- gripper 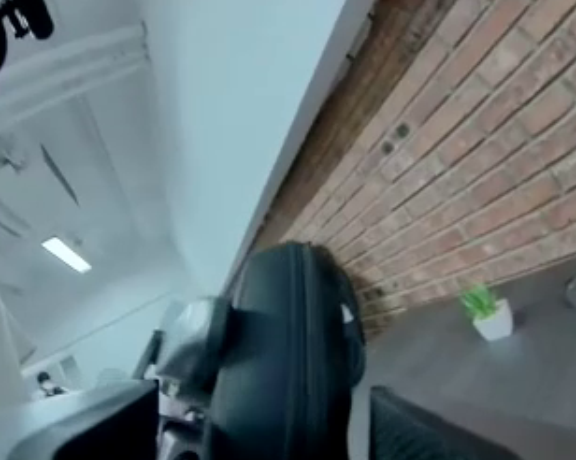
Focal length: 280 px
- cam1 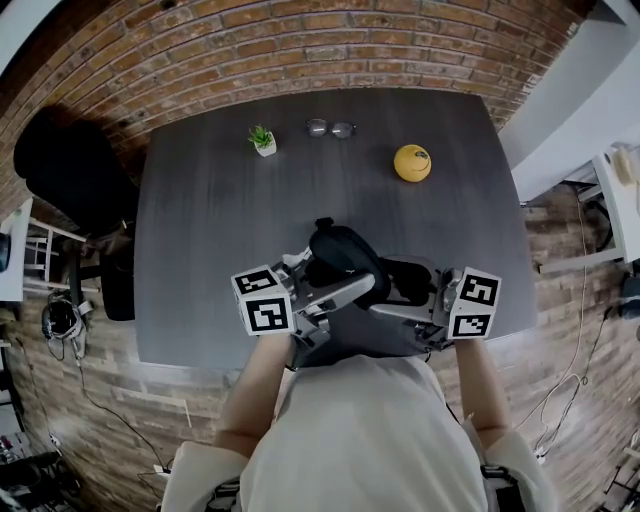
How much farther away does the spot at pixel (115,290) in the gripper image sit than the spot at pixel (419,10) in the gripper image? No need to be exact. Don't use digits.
Three hundred sixty-nine centimetres.
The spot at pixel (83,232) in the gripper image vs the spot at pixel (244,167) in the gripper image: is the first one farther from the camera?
Yes.
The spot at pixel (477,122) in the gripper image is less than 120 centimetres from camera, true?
Yes.
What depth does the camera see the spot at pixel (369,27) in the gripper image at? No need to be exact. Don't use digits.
Sixty centimetres.
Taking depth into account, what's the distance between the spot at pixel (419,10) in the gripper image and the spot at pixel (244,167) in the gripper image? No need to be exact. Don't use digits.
Eighty-five centimetres.
